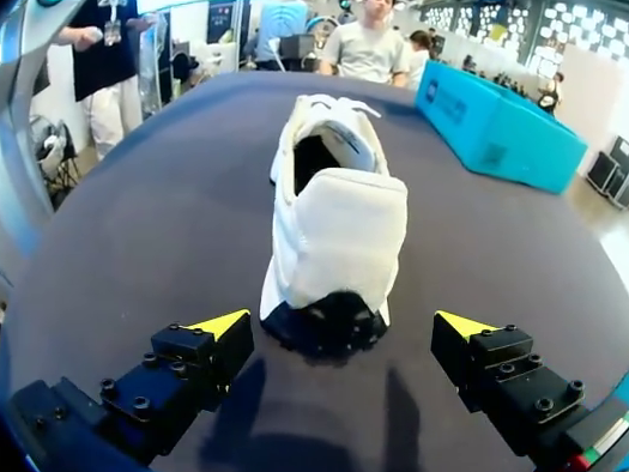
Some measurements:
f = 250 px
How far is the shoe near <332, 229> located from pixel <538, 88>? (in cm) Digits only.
767.1
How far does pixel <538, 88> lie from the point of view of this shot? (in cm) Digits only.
365.4
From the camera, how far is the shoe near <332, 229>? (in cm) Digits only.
9.6
